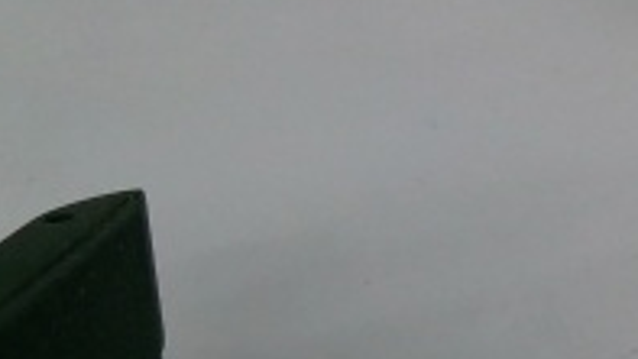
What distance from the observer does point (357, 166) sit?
18.0 cm

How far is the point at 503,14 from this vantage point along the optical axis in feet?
0.710

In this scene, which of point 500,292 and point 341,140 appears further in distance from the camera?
point 341,140

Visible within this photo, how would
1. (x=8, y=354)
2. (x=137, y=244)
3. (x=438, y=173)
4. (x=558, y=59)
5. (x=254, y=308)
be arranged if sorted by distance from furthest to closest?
(x=558, y=59)
(x=438, y=173)
(x=254, y=308)
(x=137, y=244)
(x=8, y=354)

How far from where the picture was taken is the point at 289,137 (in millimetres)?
184

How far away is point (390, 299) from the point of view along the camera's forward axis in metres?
0.159

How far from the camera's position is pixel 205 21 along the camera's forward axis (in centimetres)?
20.5

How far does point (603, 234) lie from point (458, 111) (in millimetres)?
52

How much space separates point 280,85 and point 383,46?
34mm

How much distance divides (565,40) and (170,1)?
11.7 centimetres

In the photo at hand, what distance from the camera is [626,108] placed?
0.650ft

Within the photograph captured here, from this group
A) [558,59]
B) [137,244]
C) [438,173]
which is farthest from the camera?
[558,59]

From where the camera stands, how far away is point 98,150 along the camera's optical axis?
0.178 m

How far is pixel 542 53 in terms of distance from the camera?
0.208 metres

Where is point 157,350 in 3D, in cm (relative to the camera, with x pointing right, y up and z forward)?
(-2.1, -2.3, 9.8)

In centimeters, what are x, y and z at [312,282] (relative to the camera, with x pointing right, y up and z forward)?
(-0.1, -2.3, 16.1)

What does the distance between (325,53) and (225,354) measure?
90 millimetres

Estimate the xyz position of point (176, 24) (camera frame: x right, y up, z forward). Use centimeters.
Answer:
(-3.7, 4.2, 20.3)

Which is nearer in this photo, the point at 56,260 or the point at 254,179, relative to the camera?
the point at 56,260

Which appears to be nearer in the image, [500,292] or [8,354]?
[8,354]

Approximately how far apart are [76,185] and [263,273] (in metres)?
0.047

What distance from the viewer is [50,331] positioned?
7.6 cm
